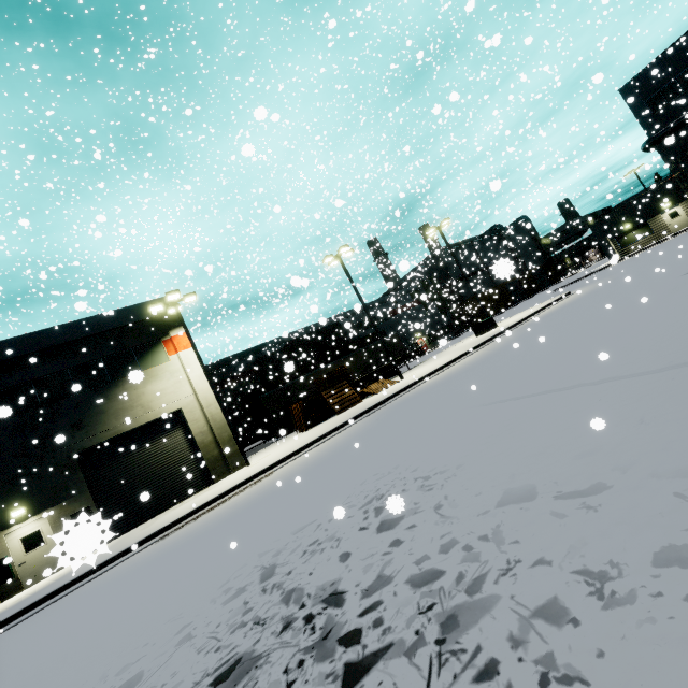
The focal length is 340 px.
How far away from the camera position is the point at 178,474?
18406 millimetres

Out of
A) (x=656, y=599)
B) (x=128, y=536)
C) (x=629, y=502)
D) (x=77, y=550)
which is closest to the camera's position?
(x=77, y=550)

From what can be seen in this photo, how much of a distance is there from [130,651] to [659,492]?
6.37 metres

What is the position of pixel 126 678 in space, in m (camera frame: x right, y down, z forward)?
(-2.50, 3.85, 3.96)

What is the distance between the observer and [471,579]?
9.20 feet

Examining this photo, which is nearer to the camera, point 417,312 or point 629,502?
point 629,502

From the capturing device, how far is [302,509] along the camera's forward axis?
22.9ft

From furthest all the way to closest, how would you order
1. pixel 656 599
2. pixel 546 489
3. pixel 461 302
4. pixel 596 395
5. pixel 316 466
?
pixel 461 302 > pixel 316 466 > pixel 596 395 > pixel 546 489 > pixel 656 599

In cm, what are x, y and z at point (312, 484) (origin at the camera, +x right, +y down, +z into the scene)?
(-79, 350, 859)

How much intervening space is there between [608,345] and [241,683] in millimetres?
8605

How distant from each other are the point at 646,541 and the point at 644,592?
0.46 m

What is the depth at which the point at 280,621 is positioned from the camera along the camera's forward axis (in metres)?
3.54

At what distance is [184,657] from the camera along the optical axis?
150 inches

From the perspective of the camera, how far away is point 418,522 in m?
4.12

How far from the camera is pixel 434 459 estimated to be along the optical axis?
5.98 m

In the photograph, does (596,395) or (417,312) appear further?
(417,312)

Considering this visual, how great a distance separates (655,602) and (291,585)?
357cm

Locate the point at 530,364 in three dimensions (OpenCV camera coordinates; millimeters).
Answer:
(5189, 583, 9570)

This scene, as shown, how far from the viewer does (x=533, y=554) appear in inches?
108

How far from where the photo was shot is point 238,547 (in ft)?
21.7

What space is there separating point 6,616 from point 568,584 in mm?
14990

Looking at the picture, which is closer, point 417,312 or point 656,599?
point 656,599

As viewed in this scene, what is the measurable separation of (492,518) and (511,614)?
1.22 metres
